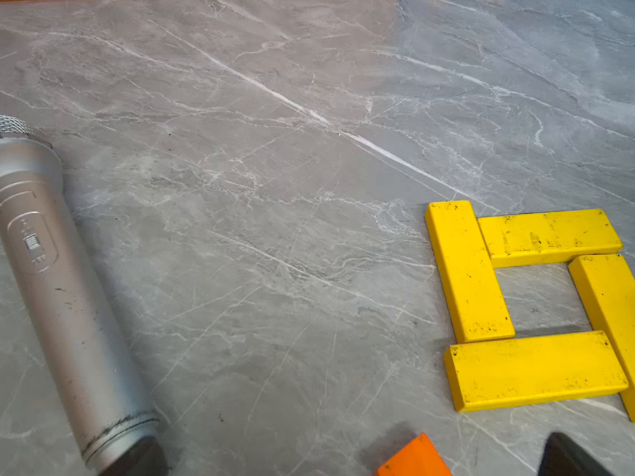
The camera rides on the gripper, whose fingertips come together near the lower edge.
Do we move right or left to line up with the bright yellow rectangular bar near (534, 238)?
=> Right, no doubt.
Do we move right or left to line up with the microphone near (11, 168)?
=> Left, no doubt.
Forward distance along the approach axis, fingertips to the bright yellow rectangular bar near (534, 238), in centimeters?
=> Roughly 16.0 cm.
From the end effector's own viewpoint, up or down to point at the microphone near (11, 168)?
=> Up in the wrist-cam view.
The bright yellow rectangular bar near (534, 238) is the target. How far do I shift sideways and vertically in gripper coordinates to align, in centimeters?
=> It's 11.5 cm to the right and 2.7 cm down in the gripper's frame.
